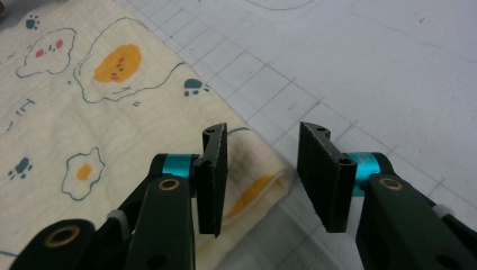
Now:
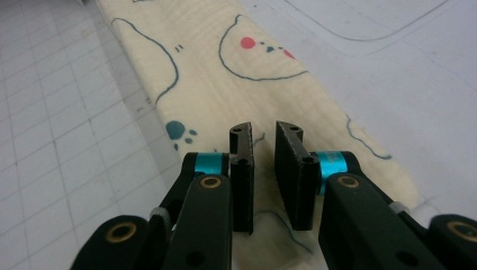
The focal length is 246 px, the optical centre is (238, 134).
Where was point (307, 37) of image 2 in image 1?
[244, 16]
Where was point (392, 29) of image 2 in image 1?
out of view
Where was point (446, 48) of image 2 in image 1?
[361, 0]
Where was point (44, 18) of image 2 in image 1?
[22, 48]
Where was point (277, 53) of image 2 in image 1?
moved
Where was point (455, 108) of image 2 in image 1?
[372, 45]
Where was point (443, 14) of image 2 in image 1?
out of view
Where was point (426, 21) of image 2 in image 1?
out of view
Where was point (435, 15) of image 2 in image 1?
out of view
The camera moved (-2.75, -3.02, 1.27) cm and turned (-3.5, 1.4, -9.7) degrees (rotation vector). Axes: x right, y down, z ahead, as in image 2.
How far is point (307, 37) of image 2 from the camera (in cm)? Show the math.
Match in image 1: (244, 16)
Lens distortion: small
Without the rotation = (244, 16) rotated by (3.5, -1.4, 9.7) degrees = (260, -1)
Parallax in x = 260 - 307 = -47 px
Pixels from centre = 260 - 238 = 22 px
Depth = (focal length * move right - pixels from centre * move ahead) / parallax = (246 * (-2.75) - 22 * 1.27) / (-47) = (-676.5 - 27.94) / (-47) = -704.44 / (-47) = 15.0 cm
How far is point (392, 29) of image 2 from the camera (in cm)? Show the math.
Match in image 1: out of view, so can't triangulate
Depth: about 14.2 cm
